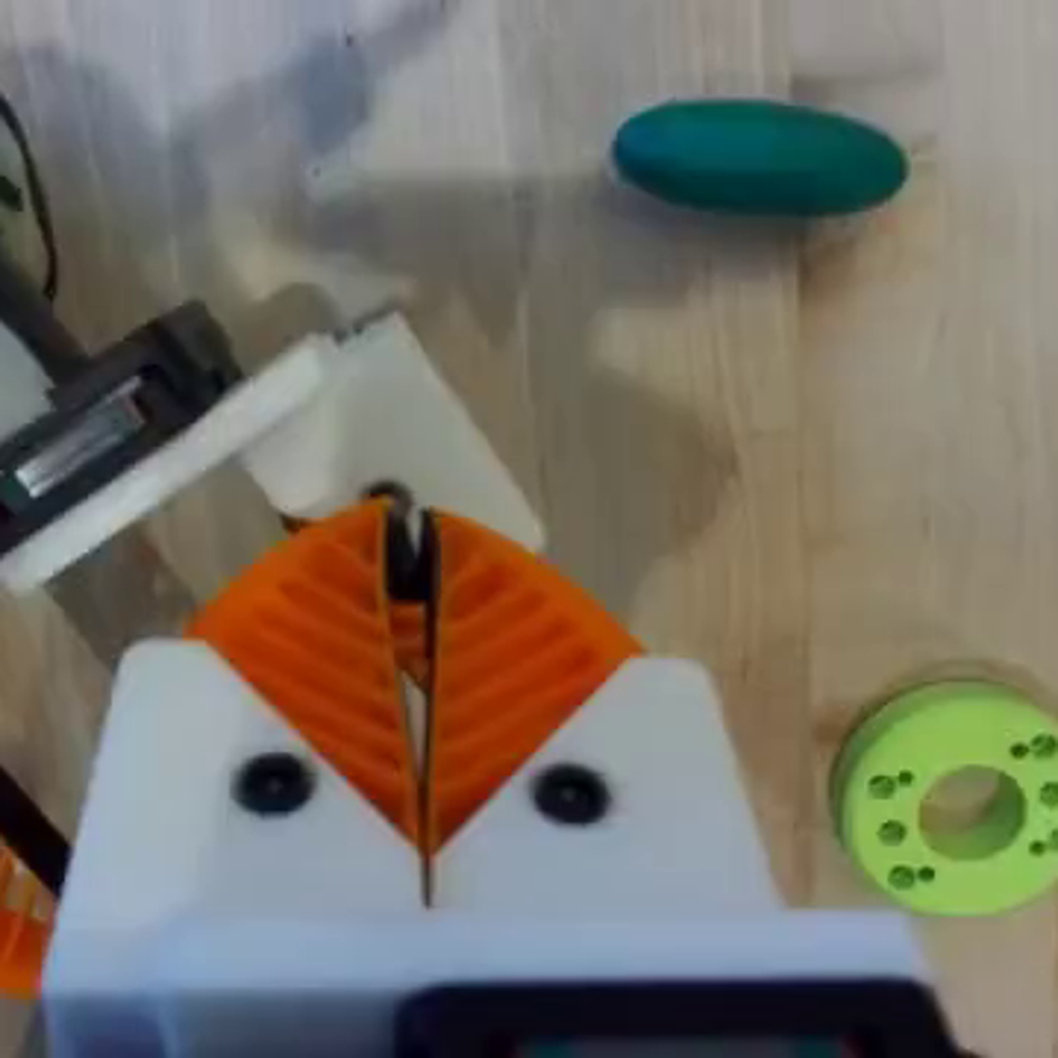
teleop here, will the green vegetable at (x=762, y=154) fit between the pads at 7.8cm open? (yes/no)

Yes

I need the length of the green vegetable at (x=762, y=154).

About 9.2cm

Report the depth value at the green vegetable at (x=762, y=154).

About 32.4cm

